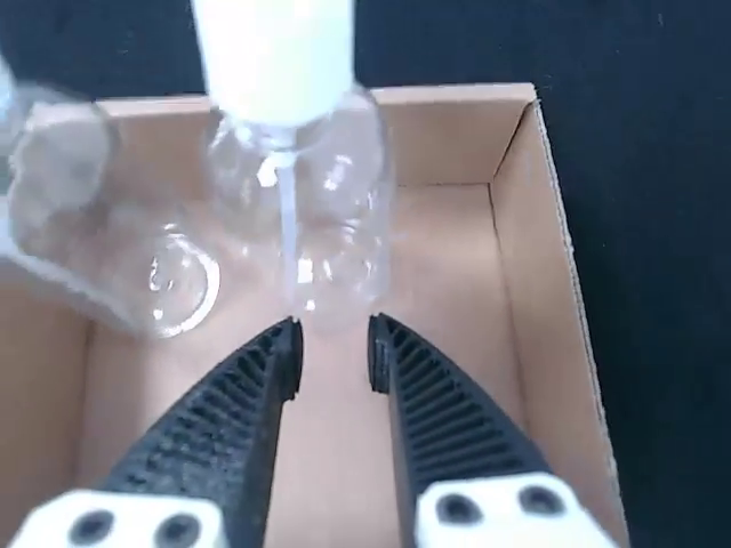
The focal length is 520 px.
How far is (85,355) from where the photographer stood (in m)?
0.177

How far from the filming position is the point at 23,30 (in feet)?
0.735

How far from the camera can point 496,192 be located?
18.9 cm

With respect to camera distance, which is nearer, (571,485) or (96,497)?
(96,497)

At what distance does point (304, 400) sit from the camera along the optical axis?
175 mm

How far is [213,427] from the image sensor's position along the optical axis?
9.4 centimetres

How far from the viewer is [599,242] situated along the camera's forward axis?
0.193 metres

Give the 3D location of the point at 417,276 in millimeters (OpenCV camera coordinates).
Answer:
(21, 3, 186)

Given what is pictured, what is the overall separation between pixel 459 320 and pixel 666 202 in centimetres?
9.3

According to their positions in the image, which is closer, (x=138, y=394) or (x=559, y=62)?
(x=138, y=394)

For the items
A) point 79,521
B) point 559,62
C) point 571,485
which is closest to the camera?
point 79,521

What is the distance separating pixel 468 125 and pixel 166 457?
0.128 metres

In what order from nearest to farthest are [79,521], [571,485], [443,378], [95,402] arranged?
[79,521] < [443,378] < [571,485] < [95,402]

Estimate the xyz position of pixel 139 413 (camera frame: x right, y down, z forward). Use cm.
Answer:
(-7.4, 4.9, 17.6)

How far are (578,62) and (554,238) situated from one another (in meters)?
0.120

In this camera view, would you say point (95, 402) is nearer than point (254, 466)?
No

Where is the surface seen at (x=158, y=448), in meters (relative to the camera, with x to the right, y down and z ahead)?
(-0.034, 0.031, 0.089)

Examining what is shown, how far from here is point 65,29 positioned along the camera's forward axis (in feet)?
0.733

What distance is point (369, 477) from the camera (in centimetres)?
16.7

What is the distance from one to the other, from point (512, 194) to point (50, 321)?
0.153 m

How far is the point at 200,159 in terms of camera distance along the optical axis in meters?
0.177

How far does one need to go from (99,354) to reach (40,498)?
5.1cm

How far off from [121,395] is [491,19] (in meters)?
0.214
